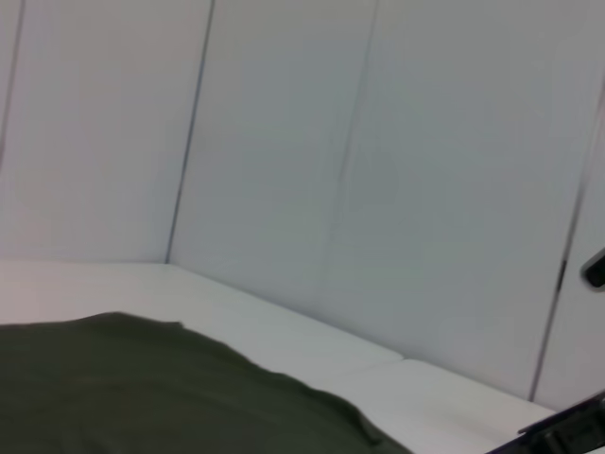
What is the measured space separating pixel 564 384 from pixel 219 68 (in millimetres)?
859

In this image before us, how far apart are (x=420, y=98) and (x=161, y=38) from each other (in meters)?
0.53

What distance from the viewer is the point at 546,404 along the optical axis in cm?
80.4

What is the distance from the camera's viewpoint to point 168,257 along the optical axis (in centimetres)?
125.7

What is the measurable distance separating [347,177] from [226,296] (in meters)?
0.31

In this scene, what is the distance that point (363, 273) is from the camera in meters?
0.99

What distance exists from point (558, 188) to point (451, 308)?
23.4cm

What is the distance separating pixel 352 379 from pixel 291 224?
408 mm

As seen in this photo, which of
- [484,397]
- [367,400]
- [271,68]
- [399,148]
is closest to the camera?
[367,400]

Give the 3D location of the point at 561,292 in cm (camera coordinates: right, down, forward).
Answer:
(36.6, 8.6, 80.4)

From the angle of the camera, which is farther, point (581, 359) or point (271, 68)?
point (271, 68)

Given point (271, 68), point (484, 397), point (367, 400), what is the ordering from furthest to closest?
1. point (271, 68)
2. point (484, 397)
3. point (367, 400)

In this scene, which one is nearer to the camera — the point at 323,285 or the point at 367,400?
the point at 367,400

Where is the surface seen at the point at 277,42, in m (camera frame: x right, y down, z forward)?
(-0.036, -0.366, 1.120)

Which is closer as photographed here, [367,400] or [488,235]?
[367,400]

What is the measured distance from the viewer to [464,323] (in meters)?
0.88

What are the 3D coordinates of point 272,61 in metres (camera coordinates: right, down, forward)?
(-0.045, -0.331, 1.125)

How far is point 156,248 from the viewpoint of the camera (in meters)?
1.23

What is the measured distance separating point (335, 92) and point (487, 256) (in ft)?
1.31

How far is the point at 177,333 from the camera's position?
737 millimetres

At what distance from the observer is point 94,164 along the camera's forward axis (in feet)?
3.51

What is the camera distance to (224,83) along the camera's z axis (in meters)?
1.19

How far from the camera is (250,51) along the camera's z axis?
115.7cm
